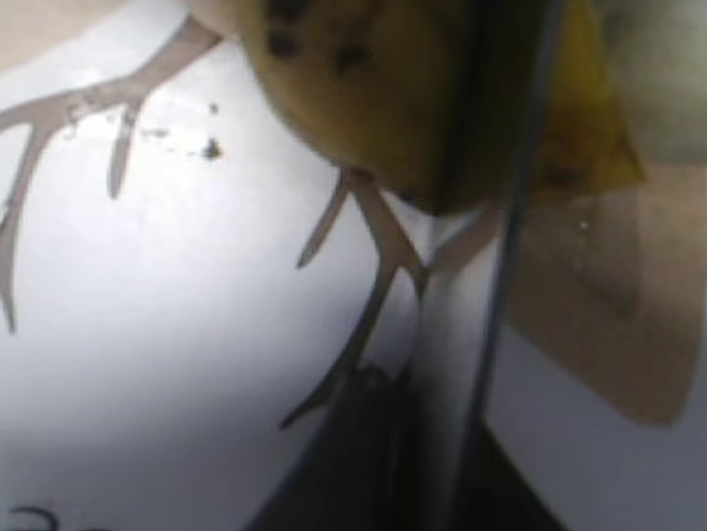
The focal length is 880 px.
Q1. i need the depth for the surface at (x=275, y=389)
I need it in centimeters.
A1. 11.1 centimeters

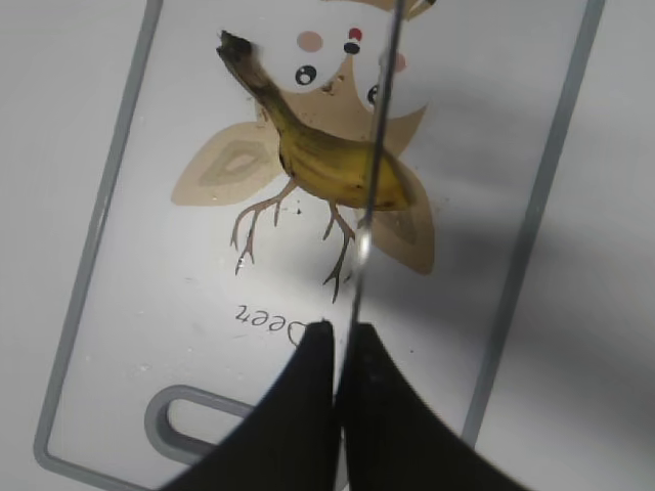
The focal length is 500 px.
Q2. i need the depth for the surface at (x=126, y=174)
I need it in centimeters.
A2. 26.7 centimeters

